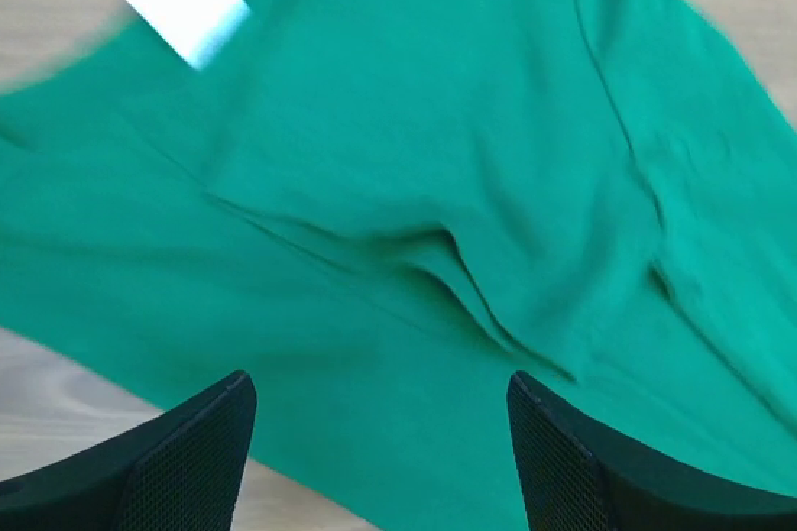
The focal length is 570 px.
The fingertips would draw even with the green fabric at pixel (447,174) after a forward move of 10.7 centimetres.
I need to move sideways to line up with the green fabric at pixel (447,174), and the move is 2.5 centimetres right.
To line up with the small white neck label at pixel (187,0), the gripper must shift left.
